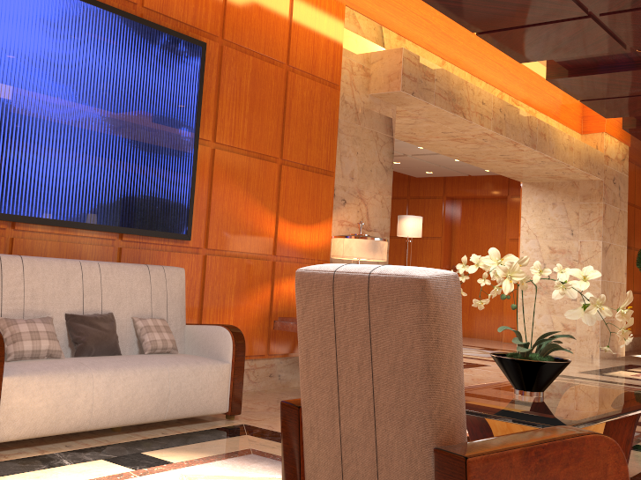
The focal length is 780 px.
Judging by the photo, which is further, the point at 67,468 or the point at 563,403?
the point at 67,468

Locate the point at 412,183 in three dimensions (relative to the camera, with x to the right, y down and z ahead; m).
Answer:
(1.84, -1.14, 15.81)

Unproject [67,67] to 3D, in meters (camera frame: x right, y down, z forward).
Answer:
(-1.55, -1.06, 4.66)

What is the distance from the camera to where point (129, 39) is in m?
5.03

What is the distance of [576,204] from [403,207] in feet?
13.5

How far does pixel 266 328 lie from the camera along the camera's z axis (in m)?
6.32

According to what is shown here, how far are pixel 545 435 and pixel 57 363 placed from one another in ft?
9.42

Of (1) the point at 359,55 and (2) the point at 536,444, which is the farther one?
(1) the point at 359,55

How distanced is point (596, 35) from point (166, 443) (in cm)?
531

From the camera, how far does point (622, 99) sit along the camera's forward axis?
30.7 ft

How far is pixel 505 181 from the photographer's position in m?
14.6

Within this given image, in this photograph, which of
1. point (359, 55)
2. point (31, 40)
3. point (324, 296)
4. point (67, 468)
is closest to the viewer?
point (324, 296)

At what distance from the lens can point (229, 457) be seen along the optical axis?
398 centimetres

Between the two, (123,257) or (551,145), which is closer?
(123,257)

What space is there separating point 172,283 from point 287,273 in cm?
159

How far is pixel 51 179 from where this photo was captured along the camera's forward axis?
460 cm

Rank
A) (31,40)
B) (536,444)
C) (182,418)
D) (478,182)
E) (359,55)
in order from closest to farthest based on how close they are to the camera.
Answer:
(536,444)
(31,40)
(182,418)
(359,55)
(478,182)

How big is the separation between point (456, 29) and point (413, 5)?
0.99 meters

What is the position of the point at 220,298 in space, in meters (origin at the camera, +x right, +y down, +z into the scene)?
(-0.75, 0.44, 5.89)

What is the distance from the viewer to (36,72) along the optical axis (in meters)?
4.48

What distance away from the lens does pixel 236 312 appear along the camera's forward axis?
603 cm

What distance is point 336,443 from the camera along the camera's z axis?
6.77 ft

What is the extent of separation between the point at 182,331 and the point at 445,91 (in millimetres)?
4243
